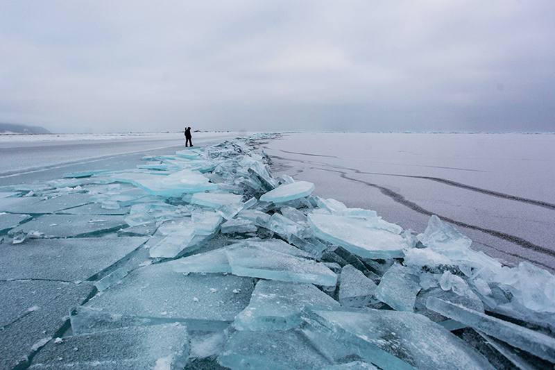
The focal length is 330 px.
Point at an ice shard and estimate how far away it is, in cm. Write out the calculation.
Position in the image: (177, 296)
Opposite edges: (91, 299), (248, 298)
Span in the image = √((248 - 91)² + (299 - 298)²) = 157 px
Real span ≈ 105.0 cm
Distance from the camera = focal length · real span / span in the image = 330 · 105.0 / 157 = 220.7 cm
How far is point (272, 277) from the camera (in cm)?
233.7
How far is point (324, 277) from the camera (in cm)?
233.6
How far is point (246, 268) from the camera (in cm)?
235.8
